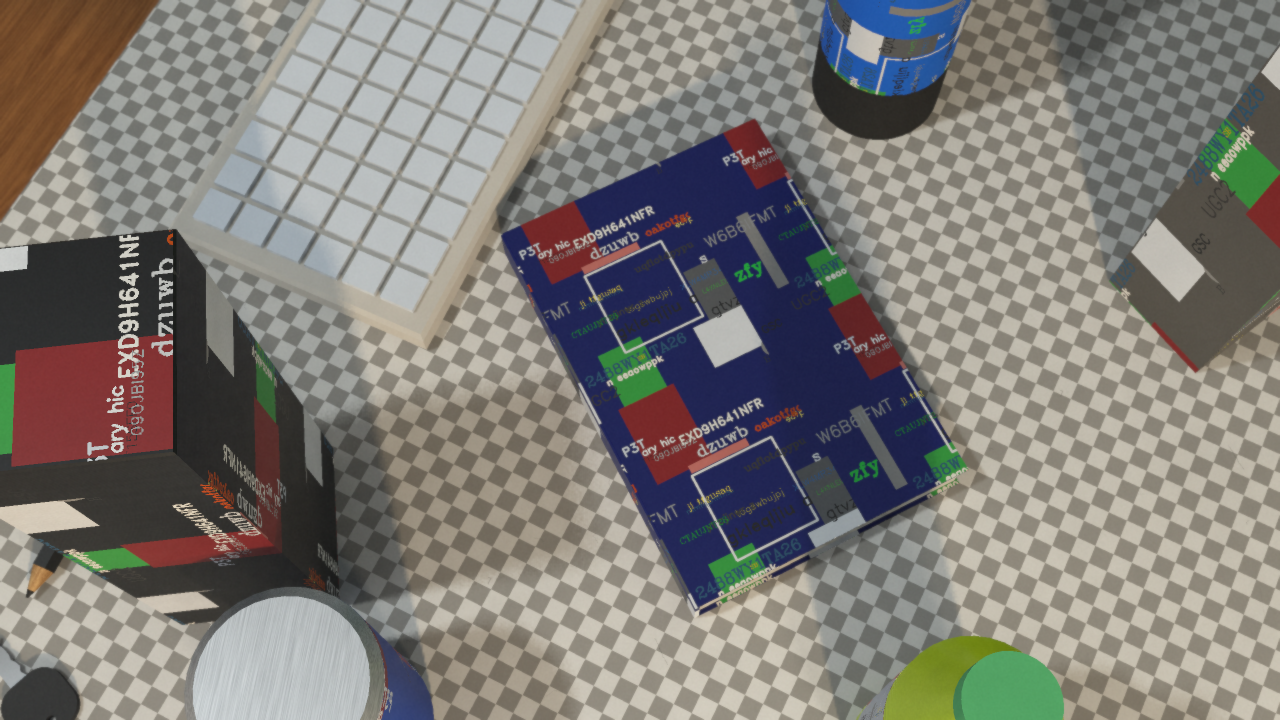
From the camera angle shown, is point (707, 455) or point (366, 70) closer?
point (707, 455)

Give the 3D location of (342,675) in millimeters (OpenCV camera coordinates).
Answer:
(-97, 103, 479)

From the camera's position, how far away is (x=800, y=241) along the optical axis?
2.106 feet

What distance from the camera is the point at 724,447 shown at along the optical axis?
0.610 meters

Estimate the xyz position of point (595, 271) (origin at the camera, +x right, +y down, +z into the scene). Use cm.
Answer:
(-1.9, -3.9, 63.8)

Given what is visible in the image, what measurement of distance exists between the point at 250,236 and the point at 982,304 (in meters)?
0.328

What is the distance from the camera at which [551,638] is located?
23.77 inches

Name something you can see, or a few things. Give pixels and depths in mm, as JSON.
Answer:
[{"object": "book", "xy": [730, 365], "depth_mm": 622}]

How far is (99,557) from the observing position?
1.619ft

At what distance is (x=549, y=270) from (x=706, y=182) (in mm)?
81

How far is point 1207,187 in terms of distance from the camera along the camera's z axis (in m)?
0.553

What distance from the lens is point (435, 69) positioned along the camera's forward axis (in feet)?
2.242

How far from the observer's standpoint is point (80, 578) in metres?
0.615

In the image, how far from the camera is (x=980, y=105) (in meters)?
0.689

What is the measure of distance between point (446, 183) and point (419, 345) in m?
0.075

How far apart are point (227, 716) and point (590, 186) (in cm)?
30.2
